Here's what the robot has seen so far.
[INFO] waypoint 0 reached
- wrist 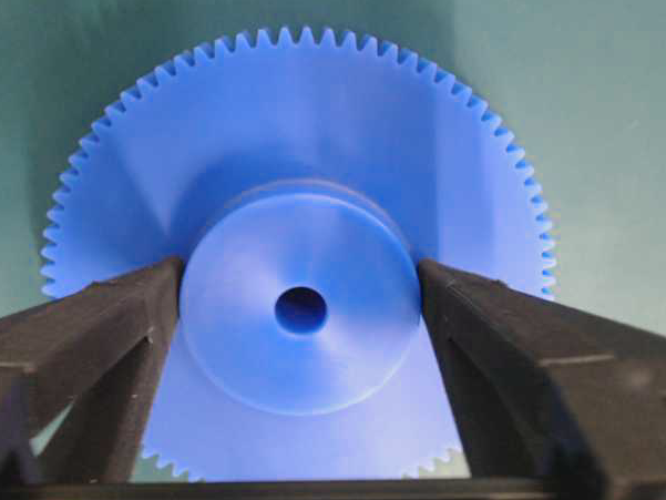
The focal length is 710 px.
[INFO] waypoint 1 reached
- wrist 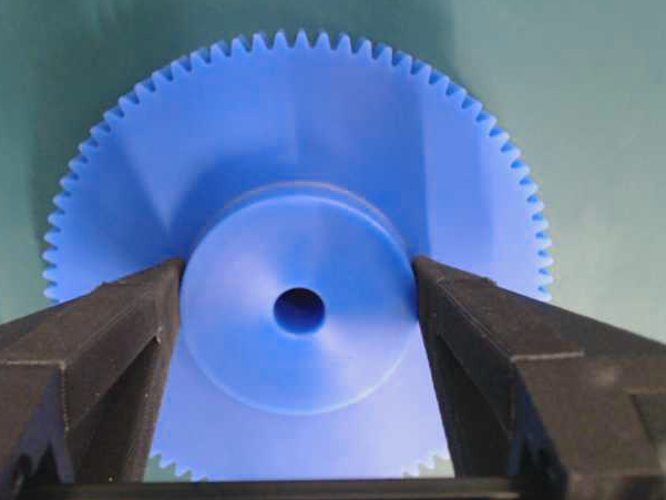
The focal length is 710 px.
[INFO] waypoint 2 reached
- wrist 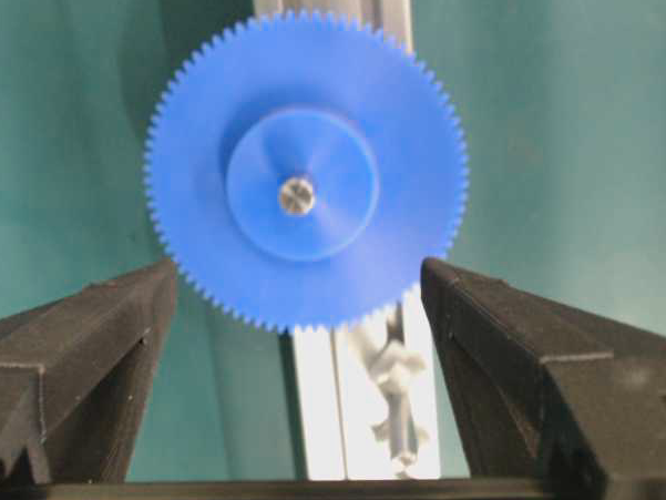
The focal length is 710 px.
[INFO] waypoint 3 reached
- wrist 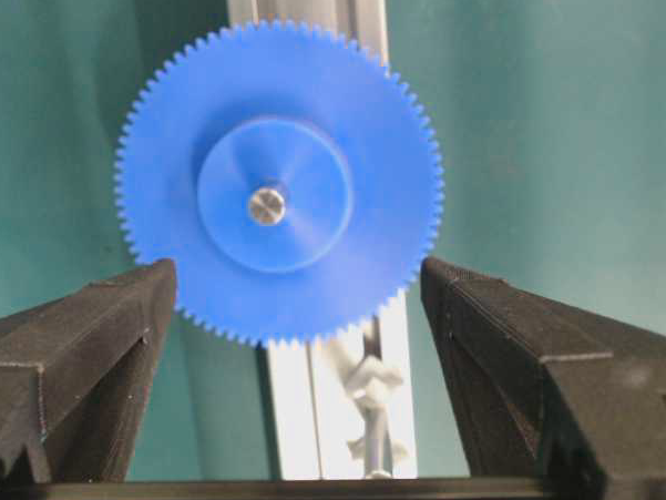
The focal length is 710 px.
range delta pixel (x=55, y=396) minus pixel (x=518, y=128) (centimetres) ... -20.0
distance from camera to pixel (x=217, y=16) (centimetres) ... 29.6
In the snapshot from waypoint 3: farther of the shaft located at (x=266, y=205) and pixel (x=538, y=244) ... pixel (x=538, y=244)
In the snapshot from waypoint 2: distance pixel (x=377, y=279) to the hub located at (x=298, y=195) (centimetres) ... 5.3
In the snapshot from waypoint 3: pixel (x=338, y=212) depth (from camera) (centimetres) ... 25.4
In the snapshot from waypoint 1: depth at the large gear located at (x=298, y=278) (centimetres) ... 16.6
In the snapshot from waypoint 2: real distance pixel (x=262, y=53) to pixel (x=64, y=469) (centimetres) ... 17.2
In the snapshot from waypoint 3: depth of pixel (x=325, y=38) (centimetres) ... 24.8
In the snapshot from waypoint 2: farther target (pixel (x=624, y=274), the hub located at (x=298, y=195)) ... pixel (x=624, y=274)
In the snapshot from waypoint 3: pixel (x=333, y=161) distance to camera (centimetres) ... 24.9
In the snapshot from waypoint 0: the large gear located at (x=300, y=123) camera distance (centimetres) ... 15.9
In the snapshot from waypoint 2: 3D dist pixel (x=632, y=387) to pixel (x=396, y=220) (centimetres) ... 17.9
